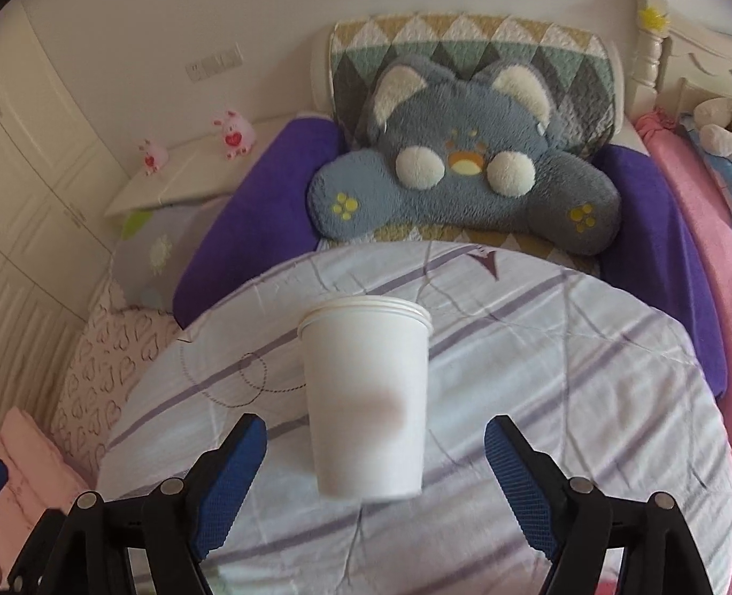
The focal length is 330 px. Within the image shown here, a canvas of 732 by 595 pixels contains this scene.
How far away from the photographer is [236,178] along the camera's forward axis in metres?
0.864

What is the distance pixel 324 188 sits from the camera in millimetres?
635

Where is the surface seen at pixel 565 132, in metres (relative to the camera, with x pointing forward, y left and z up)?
(0.551, -0.421, 0.368)

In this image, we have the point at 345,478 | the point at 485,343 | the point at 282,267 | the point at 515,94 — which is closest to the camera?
the point at 345,478

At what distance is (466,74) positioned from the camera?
576 millimetres

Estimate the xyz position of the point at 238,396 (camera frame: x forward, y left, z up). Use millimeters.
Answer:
(215, 91, -68)

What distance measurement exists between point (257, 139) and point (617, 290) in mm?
1080

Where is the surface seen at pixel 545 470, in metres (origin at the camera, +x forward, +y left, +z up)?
(0.072, -0.050, -0.046)

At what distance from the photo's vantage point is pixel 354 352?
14.9cm

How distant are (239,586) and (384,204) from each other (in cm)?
65.1

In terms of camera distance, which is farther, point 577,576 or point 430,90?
point 430,90

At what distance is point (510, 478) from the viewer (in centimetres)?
8.3

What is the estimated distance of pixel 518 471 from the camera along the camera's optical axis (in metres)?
0.079

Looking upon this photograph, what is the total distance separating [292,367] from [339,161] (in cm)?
54.5

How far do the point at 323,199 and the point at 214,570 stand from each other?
0.622 metres

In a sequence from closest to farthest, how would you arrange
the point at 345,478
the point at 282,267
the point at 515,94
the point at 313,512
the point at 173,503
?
the point at 173,503 → the point at 345,478 → the point at 313,512 → the point at 282,267 → the point at 515,94

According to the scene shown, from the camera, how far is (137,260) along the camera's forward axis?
34.39 inches

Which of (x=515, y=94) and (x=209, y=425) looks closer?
(x=209, y=425)

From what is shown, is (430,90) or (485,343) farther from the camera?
(430,90)

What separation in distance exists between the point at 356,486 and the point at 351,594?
0.084 meters

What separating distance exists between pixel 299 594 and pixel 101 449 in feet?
3.248

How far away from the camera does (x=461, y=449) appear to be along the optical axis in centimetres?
16.8

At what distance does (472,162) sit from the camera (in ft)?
1.885
